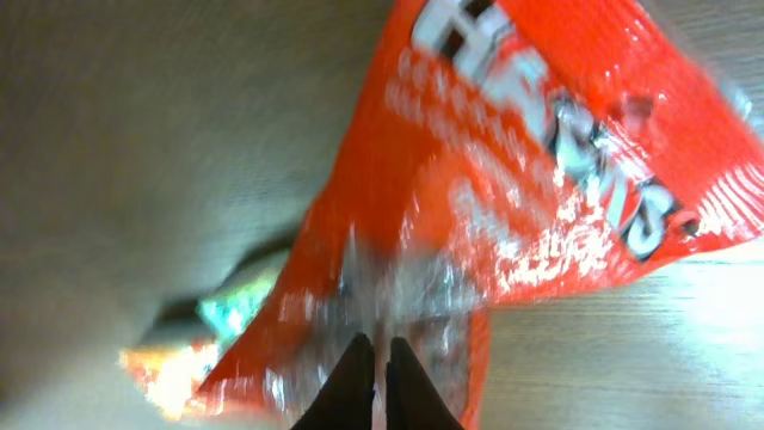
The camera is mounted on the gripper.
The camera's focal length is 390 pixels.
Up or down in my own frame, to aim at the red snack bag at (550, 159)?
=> up
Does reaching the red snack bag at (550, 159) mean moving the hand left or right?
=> right
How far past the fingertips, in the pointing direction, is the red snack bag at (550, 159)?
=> around 0.041 m
